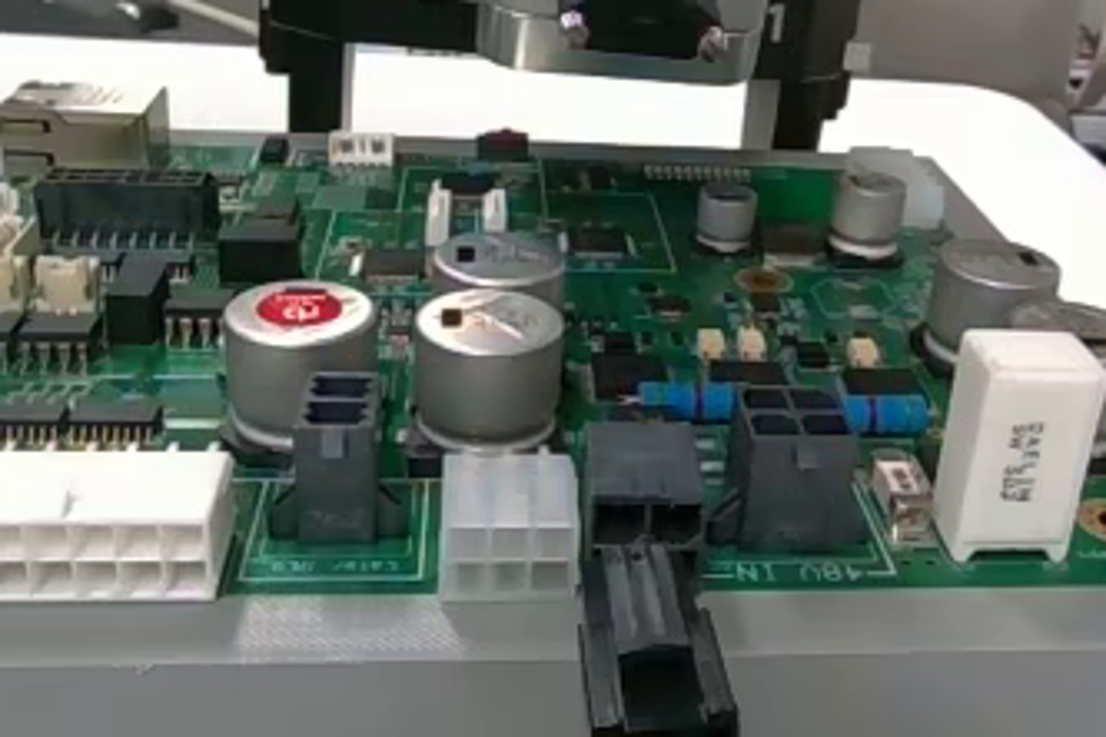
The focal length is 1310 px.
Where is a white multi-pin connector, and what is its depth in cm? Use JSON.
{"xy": [68, 522], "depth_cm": 12.5}
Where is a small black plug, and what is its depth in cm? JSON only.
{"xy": [659, 675], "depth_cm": 11.6}
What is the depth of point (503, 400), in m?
0.155
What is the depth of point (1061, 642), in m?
0.134
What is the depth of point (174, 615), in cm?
12.7
